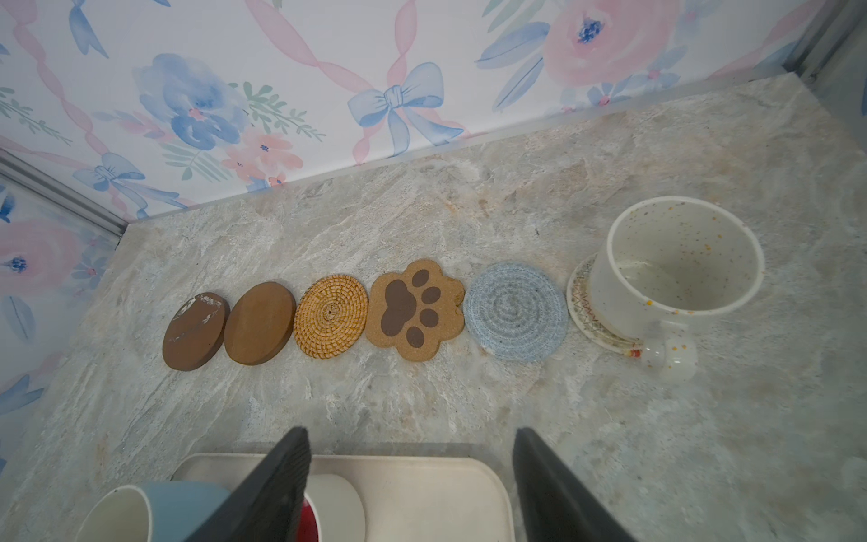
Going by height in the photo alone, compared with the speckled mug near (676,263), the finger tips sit lower.
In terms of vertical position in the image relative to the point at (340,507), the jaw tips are further up.
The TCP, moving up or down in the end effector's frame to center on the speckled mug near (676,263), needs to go 3 centimeters down.
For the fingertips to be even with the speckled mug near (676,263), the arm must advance 18 centimeters.
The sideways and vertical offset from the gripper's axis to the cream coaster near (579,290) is 18 centimeters right and 7 centimeters down.
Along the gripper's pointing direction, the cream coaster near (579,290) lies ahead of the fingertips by 21 centimeters.
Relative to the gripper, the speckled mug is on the right.
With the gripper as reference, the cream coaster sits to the right.
